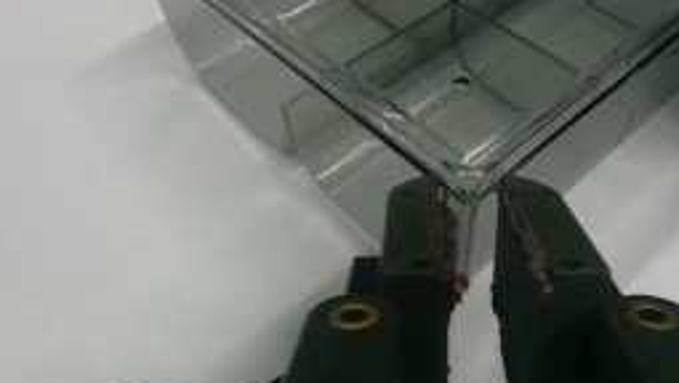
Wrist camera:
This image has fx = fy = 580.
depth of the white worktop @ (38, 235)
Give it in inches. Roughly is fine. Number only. 7
